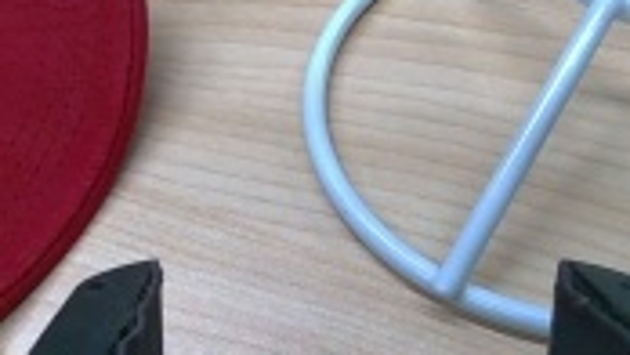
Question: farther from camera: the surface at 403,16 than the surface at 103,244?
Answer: yes

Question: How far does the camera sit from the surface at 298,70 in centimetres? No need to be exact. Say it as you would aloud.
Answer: twenty centimetres

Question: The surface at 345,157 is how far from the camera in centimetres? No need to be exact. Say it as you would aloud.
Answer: eighteen centimetres

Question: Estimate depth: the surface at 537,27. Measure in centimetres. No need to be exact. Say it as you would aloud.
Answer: twenty centimetres

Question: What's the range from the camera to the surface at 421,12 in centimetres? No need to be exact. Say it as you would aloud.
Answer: twenty-one centimetres

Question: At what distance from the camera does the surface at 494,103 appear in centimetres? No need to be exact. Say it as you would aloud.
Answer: nineteen centimetres

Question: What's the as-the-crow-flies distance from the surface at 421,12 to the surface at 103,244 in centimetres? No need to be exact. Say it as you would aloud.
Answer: ten centimetres

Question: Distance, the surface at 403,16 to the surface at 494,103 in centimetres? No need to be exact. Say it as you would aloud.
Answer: four centimetres

